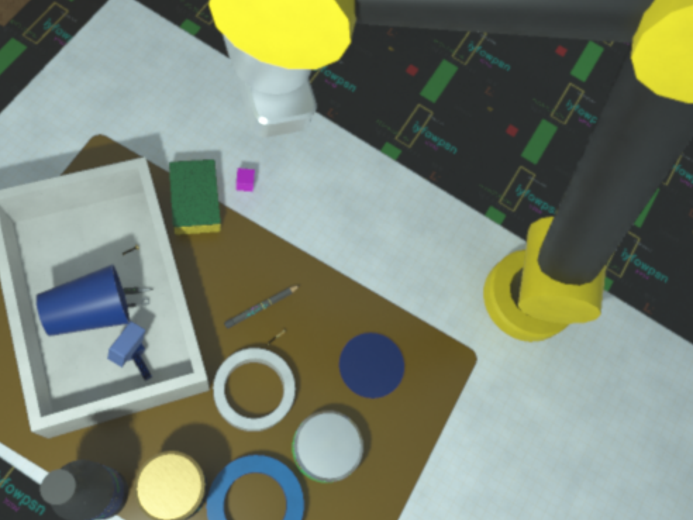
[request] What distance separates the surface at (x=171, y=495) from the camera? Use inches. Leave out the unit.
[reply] 29
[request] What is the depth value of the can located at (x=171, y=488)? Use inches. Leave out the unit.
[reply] 29
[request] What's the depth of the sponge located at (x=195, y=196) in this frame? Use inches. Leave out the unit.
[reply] 37
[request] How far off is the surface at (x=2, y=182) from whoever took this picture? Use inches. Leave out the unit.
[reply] 37
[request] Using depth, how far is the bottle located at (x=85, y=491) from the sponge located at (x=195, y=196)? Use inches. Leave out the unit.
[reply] 16
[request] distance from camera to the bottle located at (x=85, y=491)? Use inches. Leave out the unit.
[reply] 26
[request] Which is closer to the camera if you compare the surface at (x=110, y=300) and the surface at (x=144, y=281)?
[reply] surface at (x=110, y=300)
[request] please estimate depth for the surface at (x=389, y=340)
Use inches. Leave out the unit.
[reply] 37
